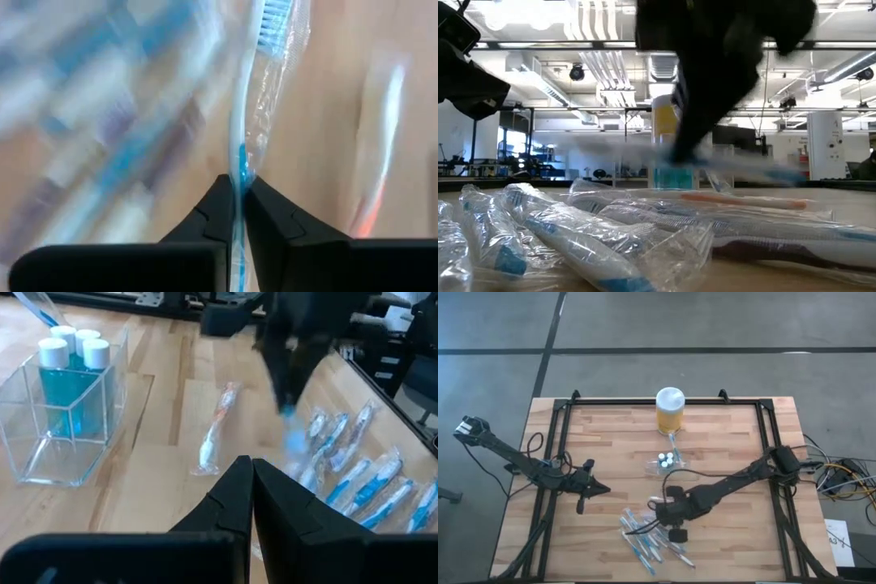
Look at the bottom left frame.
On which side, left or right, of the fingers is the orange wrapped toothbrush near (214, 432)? Pretty sure it's left.
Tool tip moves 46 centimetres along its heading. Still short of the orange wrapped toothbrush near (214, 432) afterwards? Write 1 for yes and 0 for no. 0
